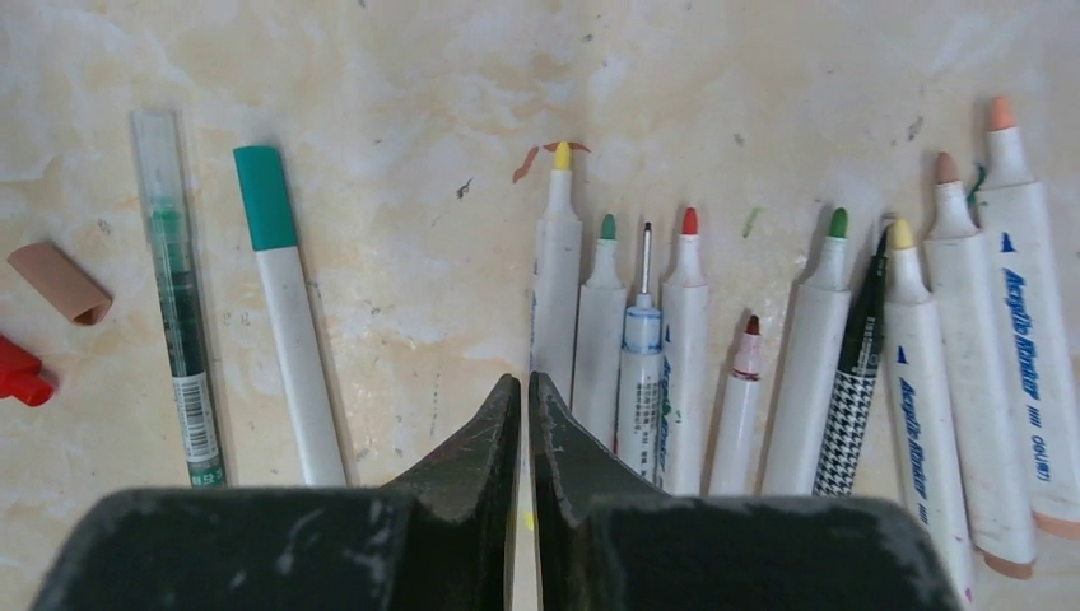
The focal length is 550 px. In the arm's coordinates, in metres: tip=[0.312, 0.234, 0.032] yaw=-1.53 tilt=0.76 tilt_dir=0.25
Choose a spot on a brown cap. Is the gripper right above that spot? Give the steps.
Brown cap: pixel (38, 261)
Going straight down, the gripper lands at: (535, 373)
Gap right in the image ≈ -0.166 m
Gap up in the image ≈ 0.031 m
Image right, in the arm's axes = (cos(yaw), sin(yaw)) = (cos(-1.53), sin(-1.53)) = (0.041, -0.999)
Image up, in the arm's axes = (-sin(yaw), cos(yaw)) = (0.999, 0.041)
Move = gap right × image right + gap up × image up = -0.166 × (0.041, -0.999) + 0.031 × (0.999, 0.041) = (0.024, 0.167) m
New position = tip + move = (0.312, 0.234) + (0.024, 0.167) = (0.336, 0.401) m
Length of the move = √(0.024² + 0.167²) = 0.169 m
Lined up (within 0.02 m)? 0.169 ≥ 0.02, so no
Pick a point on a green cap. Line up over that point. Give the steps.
Green cap: pixel (264, 191)
Going straight down, the gripper lands at: (535, 373)
Gap right in the image ≈ -0.081 m
Gap up in the image ≈ 0.052 m
Image right, in the arm's axes = (cos(yaw), sin(yaw)) = (cos(-1.53), sin(-1.53)) = (0.041, -0.999)
Image up, in the arm's axes = (-sin(yaw), cos(yaw)) = (0.999, 0.041)
Move = gap right × image right + gap up × image up = -0.081 × (0.041, -0.999) + 0.052 × (0.999, 0.041) = (0.049, 0.083) m
New position = tip + move = (0.312, 0.234) + (0.049, 0.083) = (0.361, 0.317) m
Length of the move = √(0.049² + 0.083²) = 0.096 m
Lined up already (within 0.02 m)? 0.096 ≥ 0.02, so no
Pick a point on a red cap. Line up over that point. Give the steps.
Red cap: pixel (24, 385)
Going straight down, the gripper lands at: (535, 373)
Gap right in the image ≈ -0.180 m
Gap up in the image ≈ -0.013 m
Image right, in the arm's axes = (cos(yaw), sin(yaw)) = (cos(-1.53), sin(-1.53)) = (0.041, -0.999)
Image up, in the arm's axes = (-sin(yaw), cos(yaw)) = (0.999, 0.041)
Move = gap right × image right + gap up × image up = -0.180 × (0.041, -0.999) + (-0.013) × (0.999, 0.041) = (-0.020, 0.179) m
New position = tip + move = (0.312, 0.234) + (-0.020, 0.179) = (0.292, 0.413) m
Length of the move = √((-0.020)² + 0.179²) = 0.180 m
Lined up already (within 0.02 m)? 0.180 ≥ 0.02, so no
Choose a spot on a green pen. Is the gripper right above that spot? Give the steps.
Green pen: pixel (152, 121)
Going straight down, the gripper lands at: (535, 373)
Gap right in the image ≈ -0.121 m
Gap up in the image ≈ 0.074 m
Image right, in the arm's axes = (cos(yaw), sin(yaw)) = (cos(-1.53), sin(-1.53)) = (0.041, -0.999)
Image up, in the arm's axes = (-sin(yaw), cos(yaw)) = (0.999, 0.041)
Move = gap right × image right + gap up × image up = -0.121 × (0.041, -0.999) + 0.074 × (0.999, 0.041) = (0.069, 0.124) m
New position = tip + move = (0.312, 0.234) + (0.069, 0.124) = (0.381, 0.358) m
Length of the move = √(0.069² + 0.124²) = 0.142 m
Lined up (within 0.02 m)? 0.142 ≥ 0.02, so no
